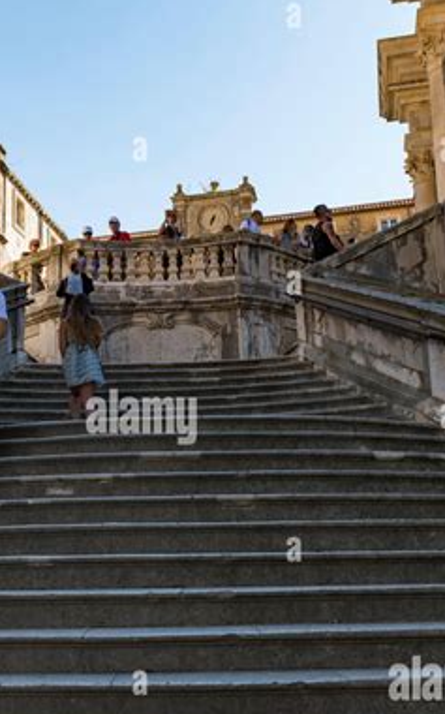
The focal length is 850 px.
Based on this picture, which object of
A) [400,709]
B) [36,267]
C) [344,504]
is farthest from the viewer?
[36,267]

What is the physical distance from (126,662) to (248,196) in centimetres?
4725

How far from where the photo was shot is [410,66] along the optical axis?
25.3 metres

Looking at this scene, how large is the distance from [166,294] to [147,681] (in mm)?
15256

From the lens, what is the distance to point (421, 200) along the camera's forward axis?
24.9m

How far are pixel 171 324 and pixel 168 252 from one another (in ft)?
5.55

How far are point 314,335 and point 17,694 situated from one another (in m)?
7.45

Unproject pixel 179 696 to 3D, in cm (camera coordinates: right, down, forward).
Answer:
(-19, 153, 370)

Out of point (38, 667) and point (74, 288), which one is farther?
point (74, 288)

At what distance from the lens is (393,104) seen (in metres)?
25.8

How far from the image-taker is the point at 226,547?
5.41 m

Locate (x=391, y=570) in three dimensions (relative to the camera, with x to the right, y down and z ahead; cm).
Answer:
(102, 129, 512)

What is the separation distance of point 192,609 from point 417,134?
2219cm

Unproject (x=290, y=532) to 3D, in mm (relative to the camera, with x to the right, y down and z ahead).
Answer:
(440, 1150, 5514)

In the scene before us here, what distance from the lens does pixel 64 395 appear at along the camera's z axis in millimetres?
9666

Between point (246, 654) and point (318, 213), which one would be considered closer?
point (246, 654)

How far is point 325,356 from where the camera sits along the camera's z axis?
403 inches

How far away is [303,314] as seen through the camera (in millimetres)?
11077

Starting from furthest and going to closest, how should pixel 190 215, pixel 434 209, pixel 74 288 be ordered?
pixel 190 215, pixel 434 209, pixel 74 288

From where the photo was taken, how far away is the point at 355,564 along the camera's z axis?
507 centimetres

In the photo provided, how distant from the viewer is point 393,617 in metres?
4.61

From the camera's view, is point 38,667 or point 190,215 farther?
point 190,215

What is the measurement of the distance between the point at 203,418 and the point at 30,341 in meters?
11.5
